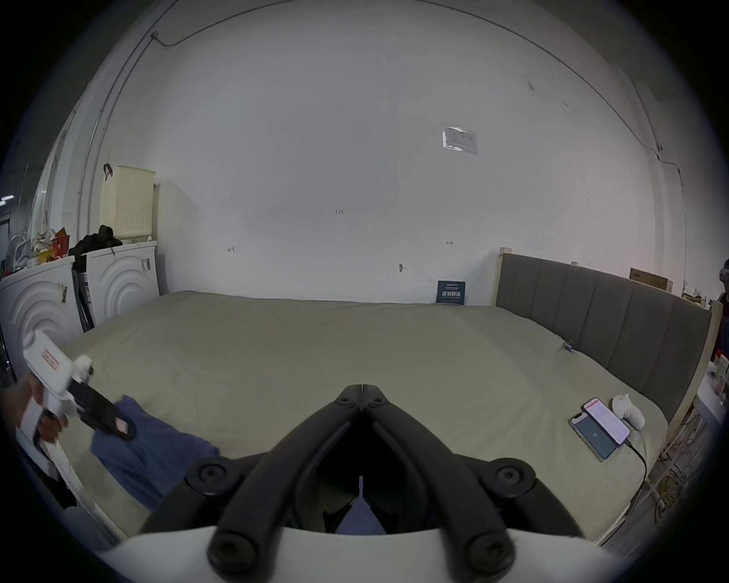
Depth reading at the spot at (524,194)?
A: 160 cm
B: 104 cm

B

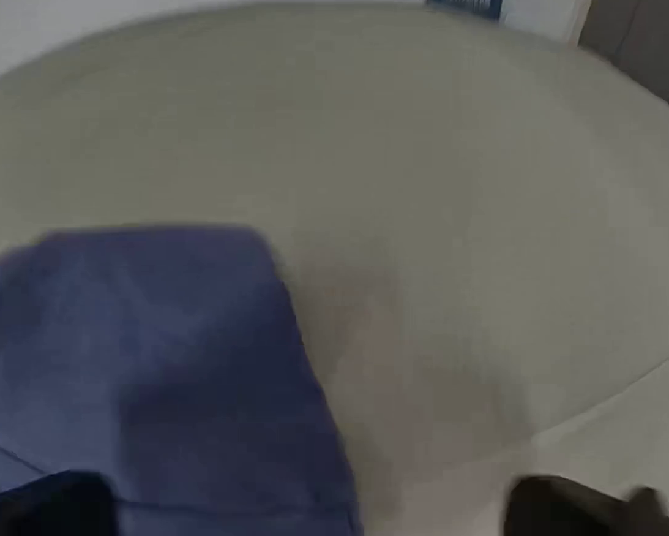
Depth reading at the spot at (244,125)?
A: 19 cm
B: 29 cm

A

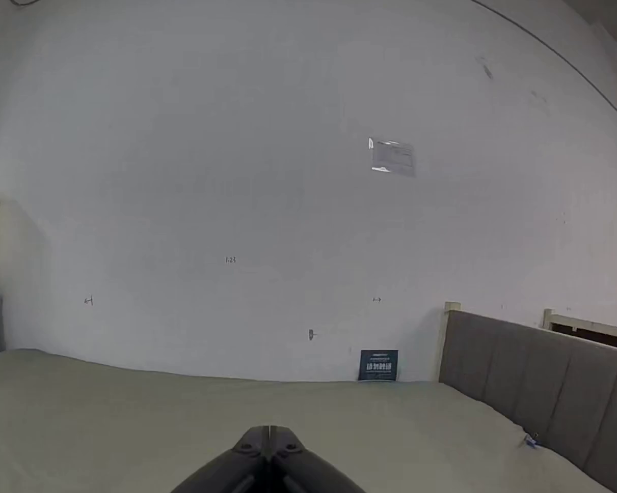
Depth reading at the spot at (256,84)?
A: 27 cm
B: 119 cm
C: 56 cm

B

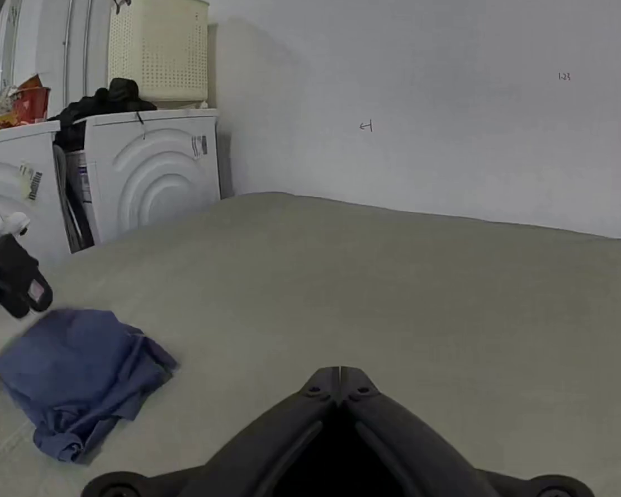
Depth reading at the spot at (397,204)?
A: 104 cm
B: 50 cm
C: 25 cm
D: 213 cm

A

